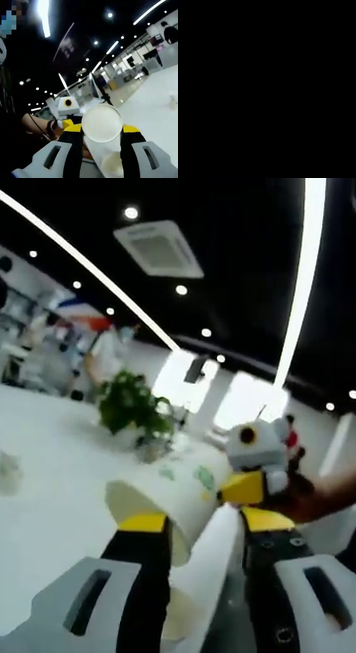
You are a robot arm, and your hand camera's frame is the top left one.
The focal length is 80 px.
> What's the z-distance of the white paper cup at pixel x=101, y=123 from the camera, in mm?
About 90 millimeters
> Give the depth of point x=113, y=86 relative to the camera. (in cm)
About 509.5 centimeters
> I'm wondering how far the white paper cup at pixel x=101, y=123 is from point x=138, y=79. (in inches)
About 193.1 inches
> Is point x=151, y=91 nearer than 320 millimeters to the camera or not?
No
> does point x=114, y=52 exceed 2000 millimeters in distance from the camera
Yes
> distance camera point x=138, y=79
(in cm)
About 400.2 centimeters
